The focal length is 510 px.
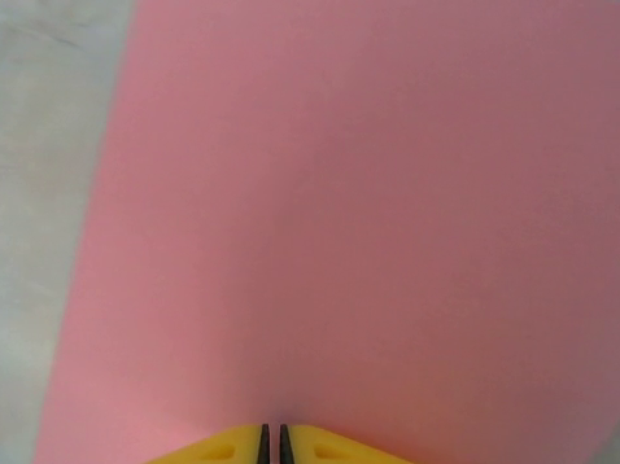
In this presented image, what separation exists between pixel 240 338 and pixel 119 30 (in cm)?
6.0

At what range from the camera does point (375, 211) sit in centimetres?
8.1

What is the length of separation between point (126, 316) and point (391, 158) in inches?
2.43

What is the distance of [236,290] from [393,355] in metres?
0.030

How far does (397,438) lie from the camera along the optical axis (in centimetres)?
8.6

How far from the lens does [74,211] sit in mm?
101

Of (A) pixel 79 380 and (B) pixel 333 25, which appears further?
(A) pixel 79 380

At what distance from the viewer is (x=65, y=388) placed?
0.364 ft

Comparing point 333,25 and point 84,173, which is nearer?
point 333,25

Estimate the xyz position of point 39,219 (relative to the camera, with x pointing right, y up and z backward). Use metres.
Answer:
(-0.058, 0.003, -0.105)

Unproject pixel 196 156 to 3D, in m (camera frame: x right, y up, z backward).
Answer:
(-0.020, 0.013, -0.089)

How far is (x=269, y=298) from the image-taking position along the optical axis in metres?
0.090

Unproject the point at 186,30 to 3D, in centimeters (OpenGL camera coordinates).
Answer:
(-2.1, 3.4, -8.6)

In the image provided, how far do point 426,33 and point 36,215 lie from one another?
0.276ft

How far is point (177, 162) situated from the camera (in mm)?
91

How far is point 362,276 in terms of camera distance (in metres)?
0.083

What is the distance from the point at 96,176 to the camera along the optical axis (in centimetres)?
9.8

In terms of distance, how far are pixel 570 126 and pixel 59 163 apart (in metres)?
0.090

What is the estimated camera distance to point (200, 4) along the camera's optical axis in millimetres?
84
